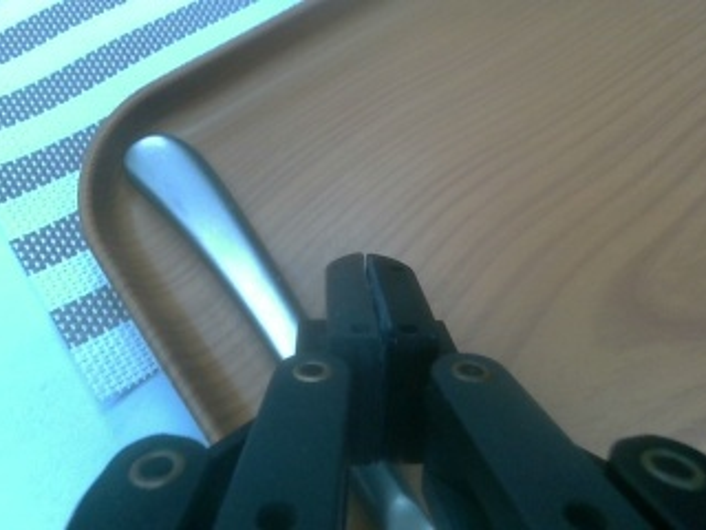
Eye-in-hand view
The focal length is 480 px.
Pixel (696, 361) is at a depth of 12.5 cm.
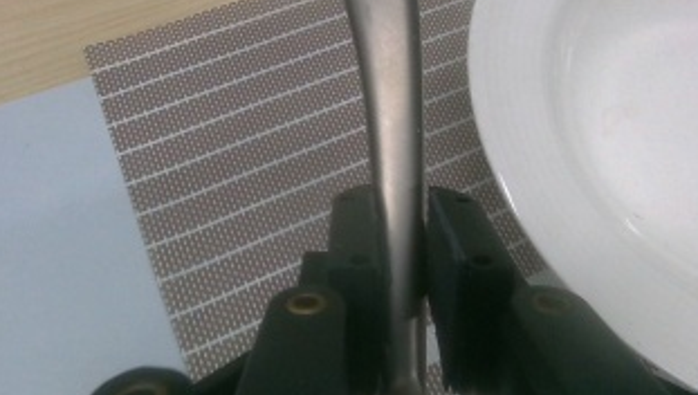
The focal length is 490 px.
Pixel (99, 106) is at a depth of 18.2 cm.
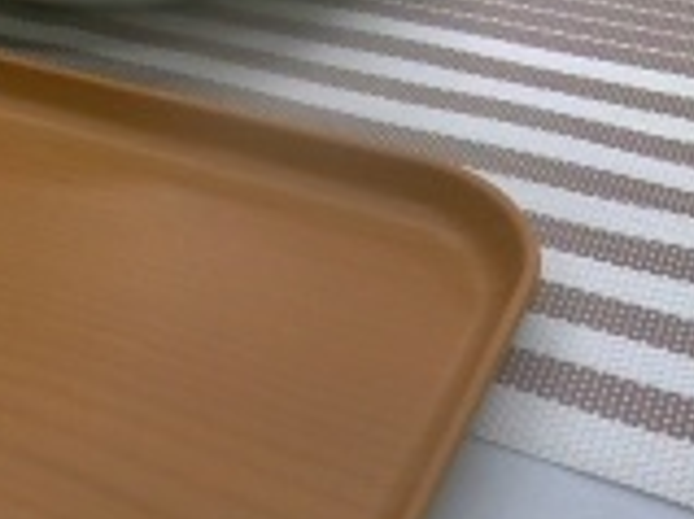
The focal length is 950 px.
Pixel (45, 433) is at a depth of 16.7 cm.
